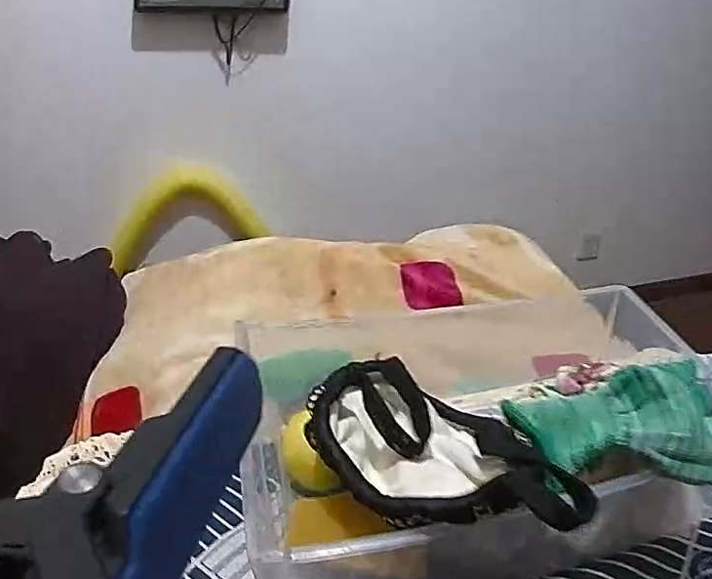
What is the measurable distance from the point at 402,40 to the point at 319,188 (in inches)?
18.04

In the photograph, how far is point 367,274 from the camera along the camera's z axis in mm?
844

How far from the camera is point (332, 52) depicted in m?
1.47

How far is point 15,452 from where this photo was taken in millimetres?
607

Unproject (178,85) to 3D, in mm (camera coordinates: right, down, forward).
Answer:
(-474, -493, 1427)

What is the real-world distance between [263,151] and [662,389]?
4.637ft

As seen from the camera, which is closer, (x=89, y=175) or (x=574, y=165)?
(x=89, y=175)

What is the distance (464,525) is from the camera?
22.5cm

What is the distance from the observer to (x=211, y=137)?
150.2cm

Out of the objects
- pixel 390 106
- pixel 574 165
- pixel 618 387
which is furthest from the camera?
pixel 574 165

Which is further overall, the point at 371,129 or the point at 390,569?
the point at 371,129

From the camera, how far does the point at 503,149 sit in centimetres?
169.3

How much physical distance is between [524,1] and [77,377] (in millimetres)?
1483

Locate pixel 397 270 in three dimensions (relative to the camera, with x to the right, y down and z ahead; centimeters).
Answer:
(5.9, -2.7, 86.1)

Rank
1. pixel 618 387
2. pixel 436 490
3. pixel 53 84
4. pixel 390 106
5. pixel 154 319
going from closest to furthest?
1. pixel 436 490
2. pixel 618 387
3. pixel 154 319
4. pixel 53 84
5. pixel 390 106

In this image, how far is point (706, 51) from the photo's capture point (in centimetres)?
170.1

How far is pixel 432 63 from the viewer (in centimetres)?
154.1

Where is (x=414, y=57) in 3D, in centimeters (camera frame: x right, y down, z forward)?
(14.3, -62.1, 152.3)

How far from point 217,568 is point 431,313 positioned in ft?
0.64

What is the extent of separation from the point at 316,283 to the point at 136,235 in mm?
914

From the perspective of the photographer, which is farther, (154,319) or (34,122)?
(34,122)

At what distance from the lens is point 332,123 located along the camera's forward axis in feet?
5.10

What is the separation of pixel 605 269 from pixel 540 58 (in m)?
0.80
